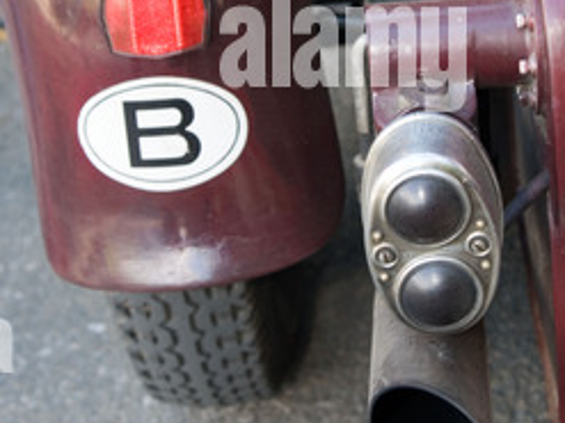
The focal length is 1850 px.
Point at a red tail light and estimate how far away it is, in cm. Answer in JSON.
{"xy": [156, 10], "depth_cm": 119.6}
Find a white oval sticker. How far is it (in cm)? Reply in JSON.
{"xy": [163, 133], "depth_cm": 123.2}
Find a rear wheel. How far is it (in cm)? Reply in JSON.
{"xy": [213, 339], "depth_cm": 142.9}
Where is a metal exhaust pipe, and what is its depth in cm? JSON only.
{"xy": [433, 410], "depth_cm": 112.9}
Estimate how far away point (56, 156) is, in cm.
127.0
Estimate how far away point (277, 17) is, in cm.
126.5
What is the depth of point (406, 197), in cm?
105.4
